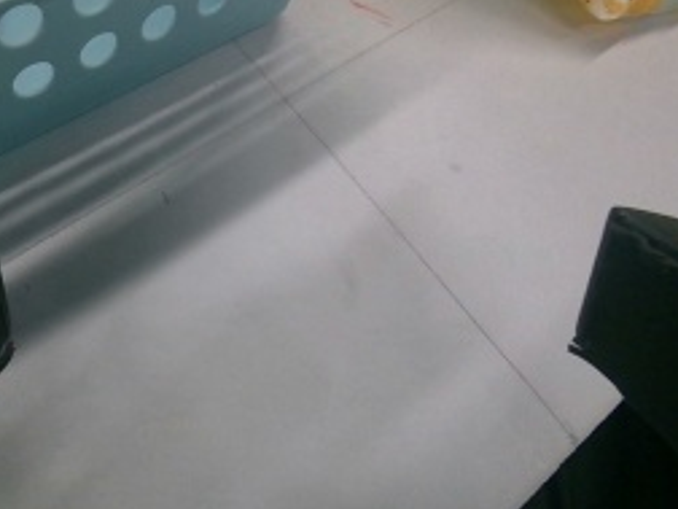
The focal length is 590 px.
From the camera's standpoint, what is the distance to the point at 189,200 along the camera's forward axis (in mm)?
134

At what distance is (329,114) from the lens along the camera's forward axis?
0.509ft

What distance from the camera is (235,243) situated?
134 mm

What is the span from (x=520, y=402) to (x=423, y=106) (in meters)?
0.080

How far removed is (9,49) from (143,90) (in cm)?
4.5

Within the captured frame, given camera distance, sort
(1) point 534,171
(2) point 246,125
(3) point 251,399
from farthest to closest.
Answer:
(1) point 534,171 → (2) point 246,125 → (3) point 251,399

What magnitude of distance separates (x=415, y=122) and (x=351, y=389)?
0.075 meters

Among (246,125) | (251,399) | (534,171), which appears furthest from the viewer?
(534,171)

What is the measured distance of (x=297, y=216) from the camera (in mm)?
141

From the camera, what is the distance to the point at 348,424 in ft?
0.412

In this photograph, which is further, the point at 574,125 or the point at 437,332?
the point at 574,125

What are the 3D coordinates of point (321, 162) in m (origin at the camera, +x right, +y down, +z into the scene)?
(-0.005, -0.023, 0.149)

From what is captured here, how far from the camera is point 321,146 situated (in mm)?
150

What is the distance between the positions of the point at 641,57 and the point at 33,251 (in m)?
0.187

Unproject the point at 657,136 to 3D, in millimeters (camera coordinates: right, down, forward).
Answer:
(92, -34, 187)

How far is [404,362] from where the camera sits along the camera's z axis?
0.443 feet

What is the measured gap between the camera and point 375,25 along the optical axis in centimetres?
17.1

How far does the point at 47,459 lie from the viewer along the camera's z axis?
0.105 metres

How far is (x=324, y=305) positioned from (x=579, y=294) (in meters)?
0.067

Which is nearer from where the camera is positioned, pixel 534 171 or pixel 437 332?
pixel 437 332

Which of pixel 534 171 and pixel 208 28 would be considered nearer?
pixel 208 28

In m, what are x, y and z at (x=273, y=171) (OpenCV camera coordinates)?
(-0.017, -0.020, 0.144)

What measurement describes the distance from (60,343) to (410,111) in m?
0.107
